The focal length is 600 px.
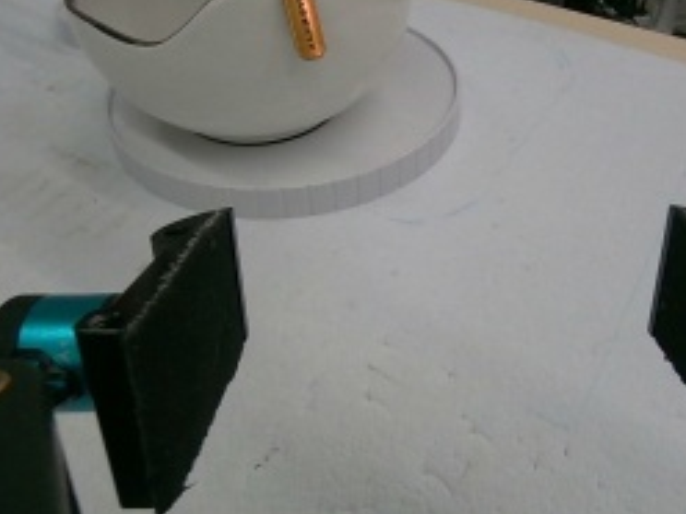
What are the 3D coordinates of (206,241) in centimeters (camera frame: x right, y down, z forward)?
(-2.2, -0.2, 10.0)

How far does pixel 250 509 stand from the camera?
0.535ft

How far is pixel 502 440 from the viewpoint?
17.1 centimetres

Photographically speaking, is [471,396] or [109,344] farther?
[471,396]

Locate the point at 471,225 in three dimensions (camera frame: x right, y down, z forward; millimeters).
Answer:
(52, -13, 238)

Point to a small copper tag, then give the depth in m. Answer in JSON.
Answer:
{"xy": [300, 9], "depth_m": 0.190}

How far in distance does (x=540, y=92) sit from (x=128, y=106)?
202mm

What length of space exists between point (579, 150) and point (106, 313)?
0.793ft

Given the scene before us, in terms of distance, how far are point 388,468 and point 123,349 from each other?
4.44 inches

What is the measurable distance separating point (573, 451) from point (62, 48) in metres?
0.35

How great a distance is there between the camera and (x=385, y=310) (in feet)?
0.69

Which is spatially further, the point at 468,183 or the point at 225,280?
the point at 468,183

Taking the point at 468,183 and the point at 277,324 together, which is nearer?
the point at 277,324

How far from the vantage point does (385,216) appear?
244 millimetres

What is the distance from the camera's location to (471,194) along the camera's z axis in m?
0.25

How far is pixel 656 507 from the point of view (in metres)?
0.15

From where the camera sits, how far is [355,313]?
0.21m

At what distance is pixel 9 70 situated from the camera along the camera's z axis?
0.34 meters
